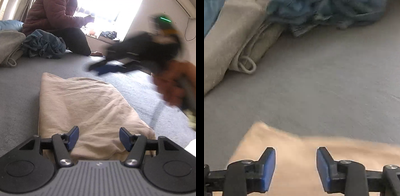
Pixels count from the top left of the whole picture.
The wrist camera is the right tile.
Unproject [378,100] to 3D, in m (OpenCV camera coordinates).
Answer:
(0.113, 0.003, 0.296)

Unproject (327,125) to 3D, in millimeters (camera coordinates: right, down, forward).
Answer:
(36, 39, 293)

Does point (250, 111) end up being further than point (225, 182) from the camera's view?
Yes

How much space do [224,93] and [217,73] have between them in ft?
0.159

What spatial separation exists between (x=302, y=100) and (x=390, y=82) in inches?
5.71

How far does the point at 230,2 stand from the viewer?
16.97 inches

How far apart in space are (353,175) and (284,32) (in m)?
0.462

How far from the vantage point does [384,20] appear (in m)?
0.443

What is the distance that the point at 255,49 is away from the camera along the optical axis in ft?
1.471

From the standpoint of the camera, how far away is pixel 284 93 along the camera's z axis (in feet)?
1.205

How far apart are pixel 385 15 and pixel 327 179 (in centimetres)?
47.5

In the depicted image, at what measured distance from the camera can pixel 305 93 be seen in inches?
13.84

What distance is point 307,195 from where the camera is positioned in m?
0.197

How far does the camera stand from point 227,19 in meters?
0.413

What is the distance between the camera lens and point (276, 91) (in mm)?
377

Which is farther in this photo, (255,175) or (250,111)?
(250,111)

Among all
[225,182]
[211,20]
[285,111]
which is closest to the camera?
[225,182]
